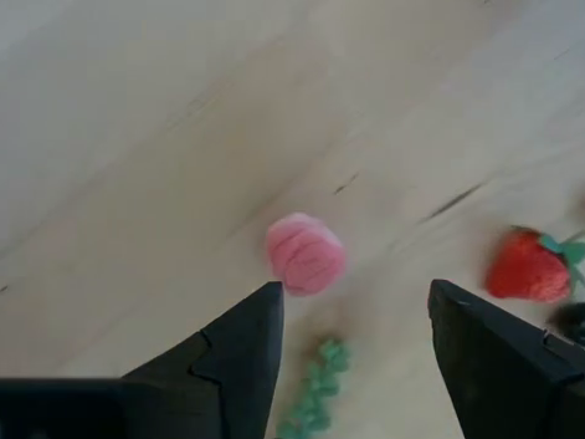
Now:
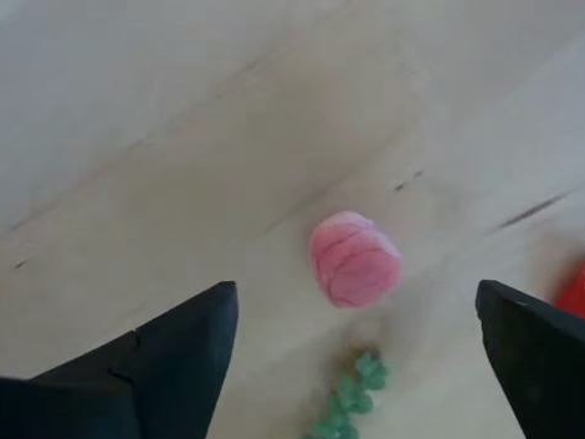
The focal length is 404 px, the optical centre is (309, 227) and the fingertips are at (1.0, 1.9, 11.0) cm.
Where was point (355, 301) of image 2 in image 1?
[308, 289]
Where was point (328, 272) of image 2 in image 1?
[282, 265]
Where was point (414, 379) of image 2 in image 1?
[372, 361]
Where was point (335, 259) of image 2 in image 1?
[288, 253]
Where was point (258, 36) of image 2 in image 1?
[205, 70]
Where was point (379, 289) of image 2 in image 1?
[328, 276]
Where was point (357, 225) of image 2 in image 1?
[304, 223]
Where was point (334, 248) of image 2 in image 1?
[286, 244]
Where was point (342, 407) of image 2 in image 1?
[311, 391]
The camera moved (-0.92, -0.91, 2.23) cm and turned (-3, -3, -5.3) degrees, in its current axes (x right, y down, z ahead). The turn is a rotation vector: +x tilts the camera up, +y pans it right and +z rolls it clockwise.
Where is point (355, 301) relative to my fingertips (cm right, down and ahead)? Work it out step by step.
In image 1: (308, 289)
Lens distortion: small
With the camera's turn undone = (308, 289) rotated by (3, 3, 5.3) degrees = (324, 268)
Disparity in y = 268 - 301 = -33 px
Pixels from centre = 268 - 227 = 41 px
Depth = (focal length * move down - pixels from centre * move ahead) / disparity = (404 * (-0.91) - 41 * 2.23) / (-33) = (-367.64 - 91.43) / (-33) = -459.07 / (-33) = 13.9 cm
Right of the camera = (x - centre x) * depth / focal length = (355 - 309) * 13.9 / 404 = 1.6 cm
Down from the camera = (y - centre y) * depth / focal length = (301 - 227) * 13.9 / 404 = 2.5 cm
From the fingertips = (right, down, depth) - fingertips = (1.6, 2.5, 13.9) - (1.0, 1.9, 11.0) = (0.6, 0.6, 2.9) cm
Between the fingers? no
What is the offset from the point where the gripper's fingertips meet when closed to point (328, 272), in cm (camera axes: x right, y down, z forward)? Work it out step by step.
In image 1: (282, 265)
Lens distortion: small
With the camera's turn undone = (282, 265) rotated by (3, 3, 5.3) degrees = (301, 242)
Disparity in y = 242 - 272 = -30 px
Pixels from centre = 242 - 227 = 15 px
Depth = (focal length * move down - pixels from centre * move ahead) / disparity = (404 * (-0.91) - 15 * 2.23) / (-30) = (-367.64 - 33.45) / (-30) = -401.09 / (-30) = 13.4 cm
Right of the camera = (x - centre x) * depth / focal length = (328 - 309) * 13.4 / 404 = 0.6 cm
Down from the camera = (y - centre y) * depth / focal length = (272 - 227) * 13.4 / 404 = 1.5 cm
From the fingertips = (right, down, depth) - fingertips = (0.6, 1.5, 13.4) - (1.0, 1.9, 11.0) = (-0.4, -0.4, 2.4) cm
Between the fingers? no
